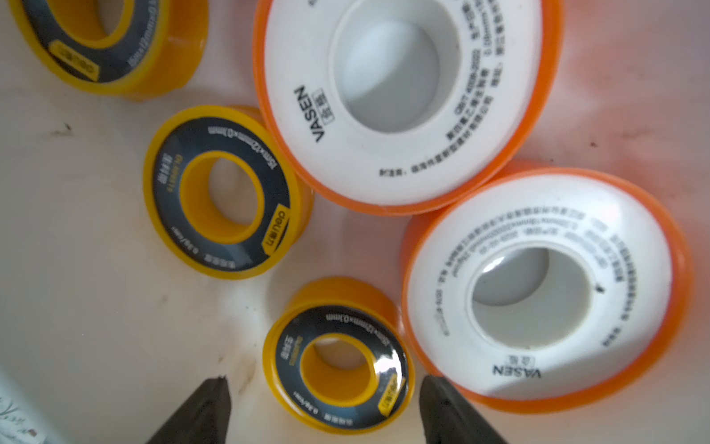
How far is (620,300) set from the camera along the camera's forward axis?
84mm

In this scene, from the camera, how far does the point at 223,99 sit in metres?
0.096

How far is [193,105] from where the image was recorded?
3.83 inches

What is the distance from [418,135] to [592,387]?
85 millimetres

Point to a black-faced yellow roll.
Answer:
(339,358)

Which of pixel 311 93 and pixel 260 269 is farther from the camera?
pixel 260 269

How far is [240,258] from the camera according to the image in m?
0.101

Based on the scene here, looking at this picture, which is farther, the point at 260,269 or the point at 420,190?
the point at 260,269

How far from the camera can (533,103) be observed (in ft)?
0.226

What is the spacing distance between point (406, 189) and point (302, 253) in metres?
0.050

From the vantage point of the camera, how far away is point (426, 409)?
0.093m

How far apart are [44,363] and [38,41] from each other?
0.089m

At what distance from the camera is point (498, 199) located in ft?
0.253

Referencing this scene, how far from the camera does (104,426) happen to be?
0.075 meters

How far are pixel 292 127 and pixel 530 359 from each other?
91mm

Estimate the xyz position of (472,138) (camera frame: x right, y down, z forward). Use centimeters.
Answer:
(2.7, -1.8, 7.2)

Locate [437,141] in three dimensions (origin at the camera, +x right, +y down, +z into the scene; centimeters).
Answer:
(1.9, -1.8, 7.3)

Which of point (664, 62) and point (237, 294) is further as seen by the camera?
point (237, 294)
